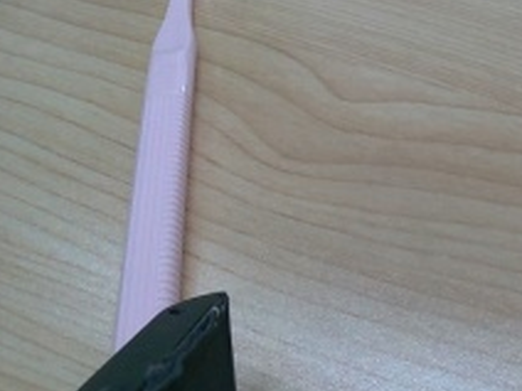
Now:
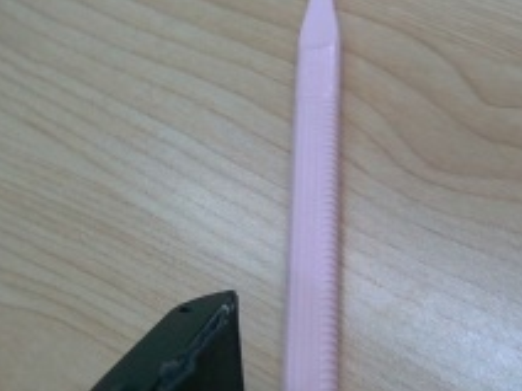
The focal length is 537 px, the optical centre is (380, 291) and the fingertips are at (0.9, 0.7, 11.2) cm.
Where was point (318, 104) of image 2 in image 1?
[166, 101]
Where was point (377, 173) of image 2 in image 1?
[231, 166]
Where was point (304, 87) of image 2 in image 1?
[153, 87]
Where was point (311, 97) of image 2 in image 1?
[159, 95]
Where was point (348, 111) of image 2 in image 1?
[201, 112]
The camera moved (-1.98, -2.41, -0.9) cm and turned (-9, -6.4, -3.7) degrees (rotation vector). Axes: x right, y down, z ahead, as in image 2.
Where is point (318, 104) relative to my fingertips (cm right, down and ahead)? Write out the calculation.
In image 1: (166, 101)
Lens distortion: small
With the camera's turn undone = (166, 101) rotated by (9, 6.4, 3.7) degrees = (236, -3)
Shift in y = -3 - 104 = -107 px
Pixels from centre = -3 - 291 = -294 px
Depth = (focal length * move down - pixels from centre * move ahead) / shift = (537 * (-2.41) - (-294) * (-0.9)) / (-107) = (-1294.17 - 264.6) / (-107) = -1558.77 / (-107) = 14.6 cm
Right of the camera = (x - centre x) * depth / focal length = (318 - 380) * 14.6 / 537 = -1.7 cm
Down from the camera = (y - centre y) * depth / focal length = (104 - 291) * 14.6 / 537 = -5.1 cm
From the fingertips = (right, down, depth) - fingertips = (-1.7, -5.1, 14.6) - (0.9, 0.7, 11.2) = (-2.6, -5.8, 3.4) cm
Between the fingers? no
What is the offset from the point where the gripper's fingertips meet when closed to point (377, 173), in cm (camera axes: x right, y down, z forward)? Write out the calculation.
In image 1: (231, 166)
Lens distortion: small
With the camera's turn undone = (231, 166) rotated by (9, 6.4, 3.7) degrees = (299, 69)
Shift in y = 69 - 173 = -104 px
Pixels from centre = 69 - 291 = -222 px
Depth = (focal length * move down - pixels from centre * move ahead) / shift = (537 * (-2.41) - (-222) * (-0.9)) / (-104) = (-1294.17 - 199.8) / (-104) = -1493.97 / (-104) = 14.4 cm
Right of the camera = (x - centre x) * depth / focal length = (377 - 380) * 14.4 / 537 = -0.1 cm
Down from the camera = (y - centre y) * depth / focal length = (173 - 291) * 14.4 / 537 = -3.2 cm
From the fingertips = (right, down, depth) - fingertips = (-0.1, -3.2, 14.4) - (0.9, 0.7, 11.2) = (-1.0, -3.9, 3.2) cm
Between the fingers? no
